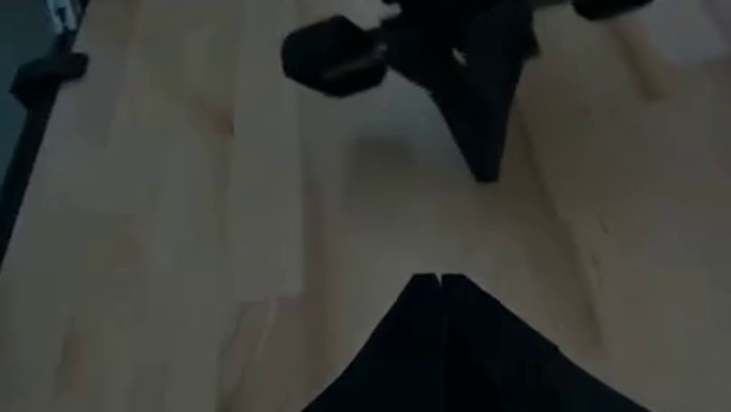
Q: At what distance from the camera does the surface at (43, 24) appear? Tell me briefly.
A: Estimated at 534 millimeters.
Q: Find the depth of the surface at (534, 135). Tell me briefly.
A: Estimated at 345 millimeters.
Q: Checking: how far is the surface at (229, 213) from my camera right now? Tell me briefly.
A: Roughly 360 millimeters.
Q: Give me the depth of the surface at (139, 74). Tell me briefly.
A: 462 millimeters, roughly.
